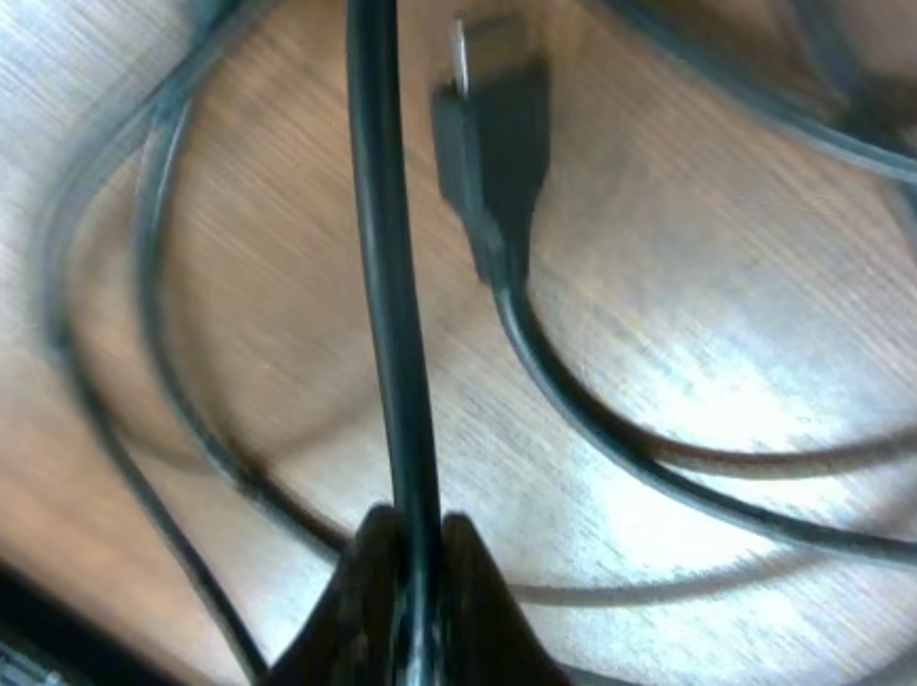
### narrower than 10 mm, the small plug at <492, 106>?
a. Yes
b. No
b

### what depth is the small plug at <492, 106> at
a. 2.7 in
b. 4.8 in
b

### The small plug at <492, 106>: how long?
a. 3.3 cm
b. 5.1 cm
b

